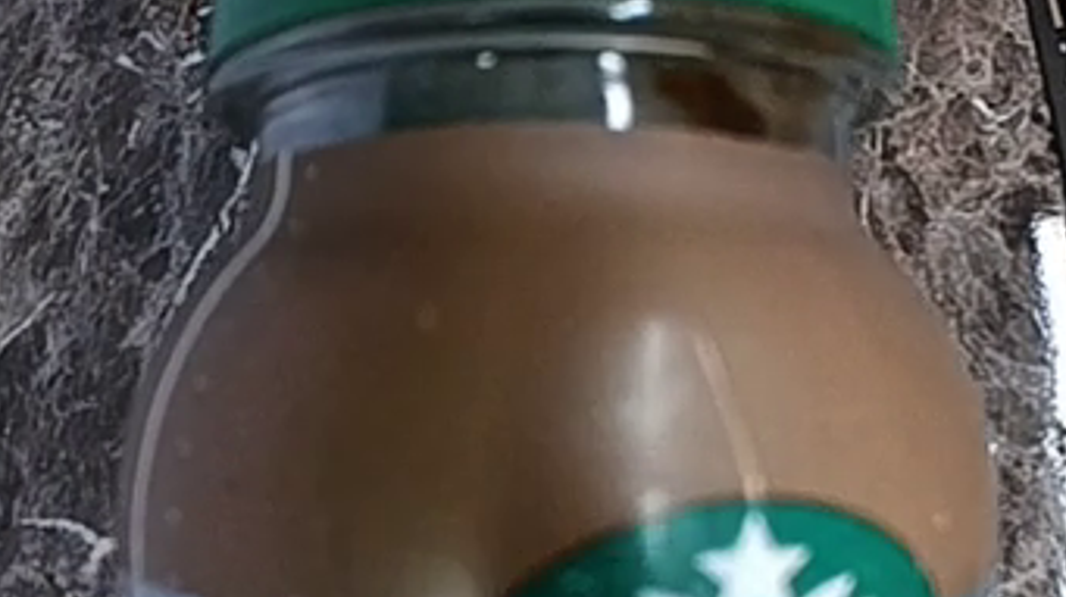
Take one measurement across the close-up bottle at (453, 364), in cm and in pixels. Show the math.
Physical size ≈ 5.0 cm
Endpoints: (158, 363), (962, 366)
Size in pixels = √((962 - 158)² + (366 - 363)²) = 804 px
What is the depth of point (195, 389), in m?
0.062
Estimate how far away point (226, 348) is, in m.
0.061
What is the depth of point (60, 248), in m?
0.464
